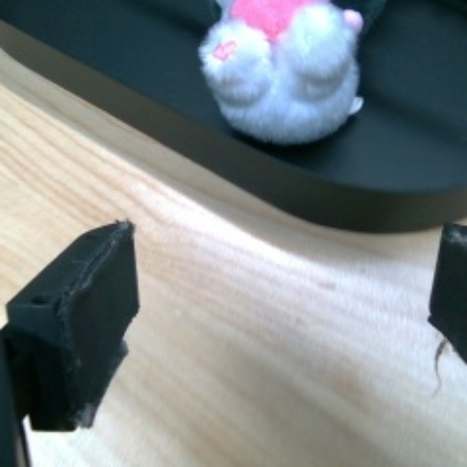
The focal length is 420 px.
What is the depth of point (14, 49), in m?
0.197
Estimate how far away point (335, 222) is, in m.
0.154
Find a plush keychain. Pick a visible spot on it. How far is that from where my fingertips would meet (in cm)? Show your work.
Where the fingertips would meet: at (283, 257), depth ≈ 11.2 cm
Plush keychain: at (277, 49), depth ≈ 13.6 cm
Forward = object depth - fingertip depth = 13.6 - 11.2 = 2.4 cm
Right of the fingertips ≈ 0.0 cm
Down from the fingertips ≈ -6.6 cm
Distance = √(forward² + right² + down²) = √(2.4² + 0.0² + (-6.6)²) = 7.0 cm
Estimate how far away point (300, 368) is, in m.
0.136
